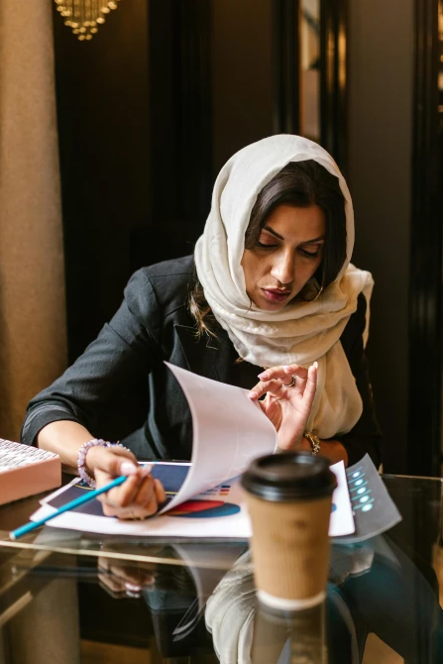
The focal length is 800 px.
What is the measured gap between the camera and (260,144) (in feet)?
4.41

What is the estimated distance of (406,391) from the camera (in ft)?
7.16

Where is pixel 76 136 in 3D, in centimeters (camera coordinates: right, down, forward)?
(-38, -52, 211)

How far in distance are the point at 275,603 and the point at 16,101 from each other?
1302 millimetres

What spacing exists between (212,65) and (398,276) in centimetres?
77

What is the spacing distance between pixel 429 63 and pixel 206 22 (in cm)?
61

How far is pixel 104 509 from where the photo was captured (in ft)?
2.94

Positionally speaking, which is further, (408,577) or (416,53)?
(416,53)

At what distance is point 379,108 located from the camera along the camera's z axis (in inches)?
82.2

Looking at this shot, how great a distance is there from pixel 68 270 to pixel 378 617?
1.54 m

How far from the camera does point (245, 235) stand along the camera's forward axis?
129 centimetres

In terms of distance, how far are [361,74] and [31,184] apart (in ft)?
3.06

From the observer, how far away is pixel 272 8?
214 centimetres

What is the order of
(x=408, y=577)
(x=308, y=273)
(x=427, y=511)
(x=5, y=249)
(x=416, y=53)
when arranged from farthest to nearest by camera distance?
(x=416, y=53) > (x=5, y=249) > (x=308, y=273) > (x=427, y=511) > (x=408, y=577)

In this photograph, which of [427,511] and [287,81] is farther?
[287,81]

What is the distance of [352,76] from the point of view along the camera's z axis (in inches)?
82.3

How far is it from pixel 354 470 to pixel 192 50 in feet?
4.96

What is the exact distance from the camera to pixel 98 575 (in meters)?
0.79

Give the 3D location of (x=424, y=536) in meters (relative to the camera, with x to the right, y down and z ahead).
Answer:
(0.23, 0.23, 0.90)

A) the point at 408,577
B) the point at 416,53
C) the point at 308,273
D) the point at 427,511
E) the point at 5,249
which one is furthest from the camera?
the point at 416,53

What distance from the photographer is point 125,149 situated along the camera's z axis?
2.16m

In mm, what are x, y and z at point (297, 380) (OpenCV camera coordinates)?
(110, 69, 1150)

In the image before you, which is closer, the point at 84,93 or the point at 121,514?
the point at 121,514
